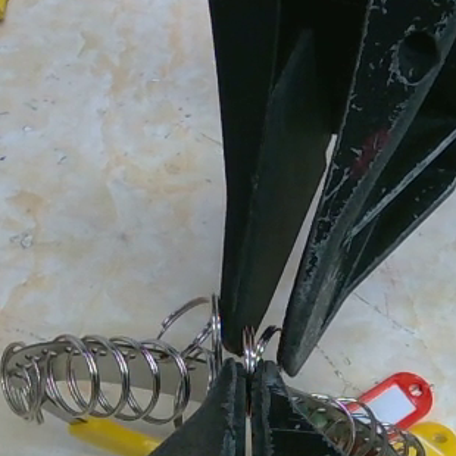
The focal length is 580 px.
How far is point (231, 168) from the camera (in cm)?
13.5
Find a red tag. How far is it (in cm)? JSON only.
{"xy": [399, 400], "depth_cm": 24.5}
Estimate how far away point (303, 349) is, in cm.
14.6
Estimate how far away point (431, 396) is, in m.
0.248
